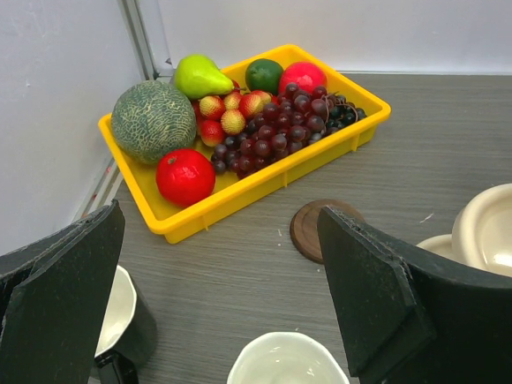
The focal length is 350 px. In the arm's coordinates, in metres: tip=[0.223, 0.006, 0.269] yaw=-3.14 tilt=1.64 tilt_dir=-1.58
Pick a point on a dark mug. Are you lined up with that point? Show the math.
Dark mug: at (128, 335)
Going straight down, the gripper lands at: (250, 374)
Offset right in the picture ≈ -0.093 m
Offset up in the picture ≈ 0.008 m
Picture right, in the arm's axes = (cos(yaw), sin(yaw)) = (cos(-3.14), sin(-3.14)) = (-1.000, -0.002)
Picture up, in the arm's axes = (-sin(yaw), cos(yaw)) = (0.002, -1.000)
Move = offset right * picture right + offset up * picture up = -0.093 * (-1.000, -0.002) + 0.008 * (0.002, -1.000) = (0.093, -0.008) m
Goal = tip + move = (0.223, 0.006) + (0.093, -0.008) = (0.316, -0.002) m
Length of the move = sqrt(0.093^2 + (-0.008)^2) = 0.093 m
Lined up (within 0.02 m)? 0.093 >= 0.02, so no
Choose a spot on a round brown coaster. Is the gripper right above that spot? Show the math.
Round brown coaster: at (304, 238)
Going straight down, the gripper lands at: (250, 374)
Offset right in the picture ≈ 0.073 m
Offset up in the picture ≈ 0.140 m
Picture right, in the arm's axes = (cos(yaw), sin(yaw)) = (cos(-3.14), sin(-3.14)) = (-1.000, -0.002)
Picture up, in the arm's axes = (-sin(yaw), cos(yaw)) = (0.002, -1.000)
Move = offset right * picture right + offset up * picture up = 0.073 * (-1.000, -0.002) + 0.140 * (0.002, -1.000) = (-0.073, -0.140) m
Goal = tip + move = (0.223, 0.006) + (-0.073, -0.140) = (0.150, -0.134) m
Length of the move = sqrt((-0.073)^2 + (-0.140)^2) = 0.158 m
Lined up (within 0.02 m)? 0.158 >= 0.02, so no
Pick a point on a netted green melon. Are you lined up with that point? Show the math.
Netted green melon: at (154, 121)
Going straight down, the gripper lands at: (250, 374)
Offset right in the picture ≈ -0.107 m
Offset up in the picture ≈ 0.270 m
Picture right, in the arm's axes = (cos(yaw), sin(yaw)) = (cos(-3.14), sin(-3.14)) = (-1.000, -0.002)
Picture up, in the arm's axes = (-sin(yaw), cos(yaw)) = (0.002, -1.000)
Move = offset right * picture right + offset up * picture up = -0.107 * (-1.000, -0.002) + 0.270 * (0.002, -1.000) = (0.108, -0.270) m
Goal = tip + move = (0.223, 0.006) + (0.108, -0.270) = (0.331, -0.264) m
Length of the move = sqrt(0.108^2 + (-0.270)^2) = 0.291 m
Lined up (within 0.02 m)? 0.291 >= 0.02, so no
